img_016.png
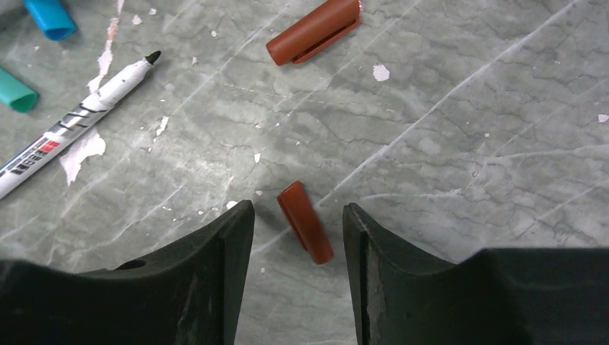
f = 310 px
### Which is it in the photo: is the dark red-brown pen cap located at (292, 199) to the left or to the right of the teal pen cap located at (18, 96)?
right

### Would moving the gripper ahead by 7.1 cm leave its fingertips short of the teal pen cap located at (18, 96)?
no

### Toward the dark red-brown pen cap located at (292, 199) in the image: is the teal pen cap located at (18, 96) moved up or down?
down

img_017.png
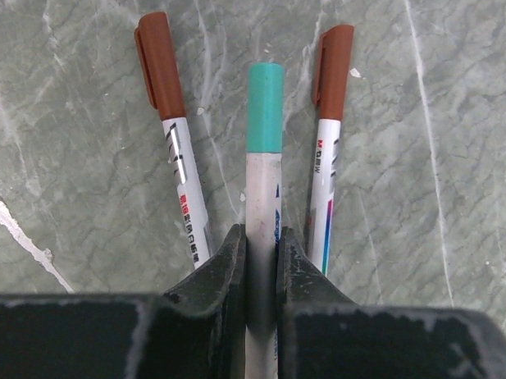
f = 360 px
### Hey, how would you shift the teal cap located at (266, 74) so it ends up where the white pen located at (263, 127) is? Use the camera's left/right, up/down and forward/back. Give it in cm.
left by 0.1 cm, down by 1.7 cm and back by 0.1 cm

